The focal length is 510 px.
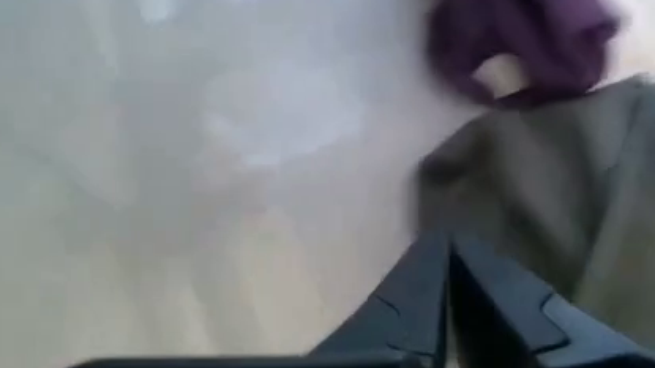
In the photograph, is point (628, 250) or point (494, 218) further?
point (494, 218)

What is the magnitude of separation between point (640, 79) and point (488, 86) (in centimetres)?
8.9

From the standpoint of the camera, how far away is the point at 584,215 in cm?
23.4

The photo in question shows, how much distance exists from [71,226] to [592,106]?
28.8cm

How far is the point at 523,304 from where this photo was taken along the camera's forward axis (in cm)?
6.8

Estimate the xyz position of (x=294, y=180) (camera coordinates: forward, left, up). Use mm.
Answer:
(300, 18, 2)

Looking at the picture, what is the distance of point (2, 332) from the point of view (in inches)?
10.85

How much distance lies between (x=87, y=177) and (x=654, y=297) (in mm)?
297

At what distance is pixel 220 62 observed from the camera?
1.073 ft

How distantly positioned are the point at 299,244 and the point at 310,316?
3.9 cm

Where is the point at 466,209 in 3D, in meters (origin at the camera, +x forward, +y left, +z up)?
(0.267, -0.075, -0.014)

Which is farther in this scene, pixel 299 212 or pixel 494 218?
pixel 299 212

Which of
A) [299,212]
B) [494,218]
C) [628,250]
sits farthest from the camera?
[299,212]

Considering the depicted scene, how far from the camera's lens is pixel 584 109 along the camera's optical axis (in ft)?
0.862

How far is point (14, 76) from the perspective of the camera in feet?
1.063

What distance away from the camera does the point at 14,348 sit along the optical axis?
0.273 m

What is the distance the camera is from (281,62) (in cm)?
32.7

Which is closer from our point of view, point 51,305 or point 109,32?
point 51,305

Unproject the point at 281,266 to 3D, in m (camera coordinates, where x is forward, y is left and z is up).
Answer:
(0.284, 0.023, -0.044)

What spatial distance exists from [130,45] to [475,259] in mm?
303

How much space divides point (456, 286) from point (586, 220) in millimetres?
180

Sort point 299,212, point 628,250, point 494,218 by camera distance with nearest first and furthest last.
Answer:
point 628,250 → point 494,218 → point 299,212

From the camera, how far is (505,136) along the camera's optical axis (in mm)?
267
